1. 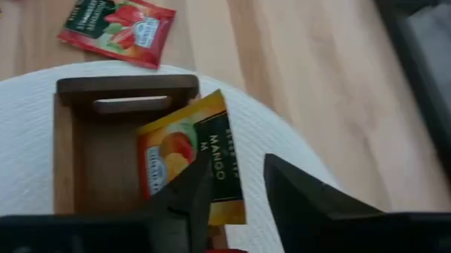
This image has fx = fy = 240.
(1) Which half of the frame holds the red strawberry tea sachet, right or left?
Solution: left
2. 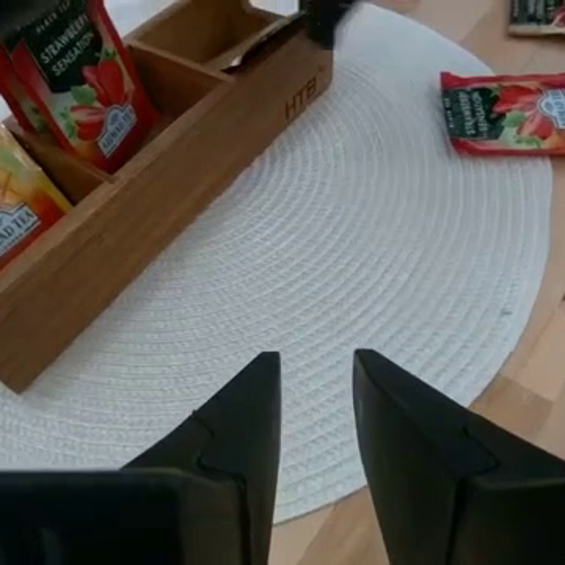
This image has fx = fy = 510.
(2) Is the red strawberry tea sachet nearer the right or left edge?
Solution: right
